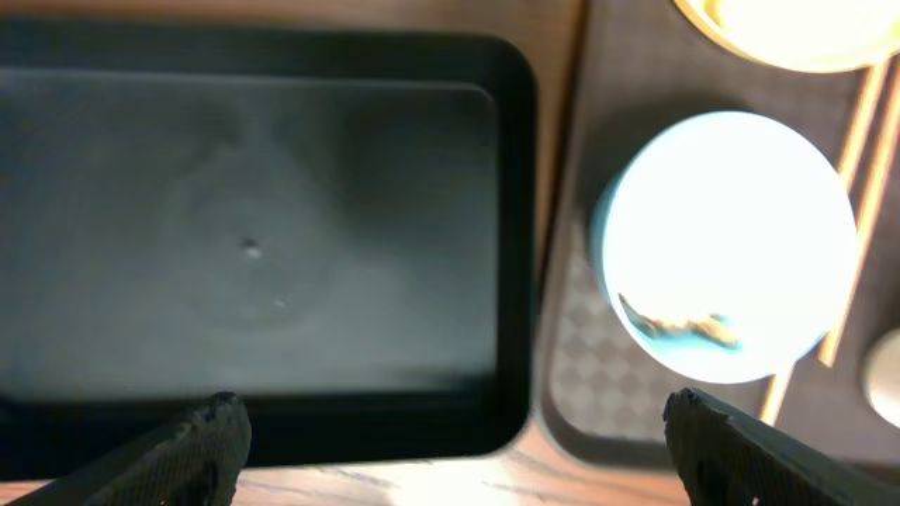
Compared with the left side of the image, does the right side show less or more of the black tray at <267, 180>?
=> Less
To push the black tray at <267, 180> off the farther of the photo's left and right edges, which side of it do I poke, left or right?
=> Left
Would the NumPy slice img[:, :img.shape[1] // 2] include the white bowl at <723, 229>?
=> No
